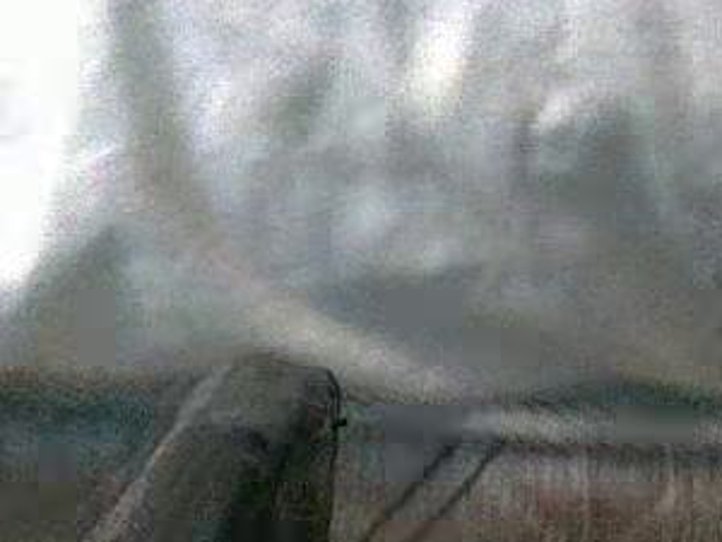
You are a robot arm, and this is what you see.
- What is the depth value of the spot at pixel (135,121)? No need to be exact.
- 20 cm.
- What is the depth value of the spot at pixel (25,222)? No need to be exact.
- 20 cm.
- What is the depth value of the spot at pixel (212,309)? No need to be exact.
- 21 cm.
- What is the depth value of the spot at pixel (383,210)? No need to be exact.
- 20 cm.
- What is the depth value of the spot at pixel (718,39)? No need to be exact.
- 17 cm.
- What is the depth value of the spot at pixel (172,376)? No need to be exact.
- 22 cm.
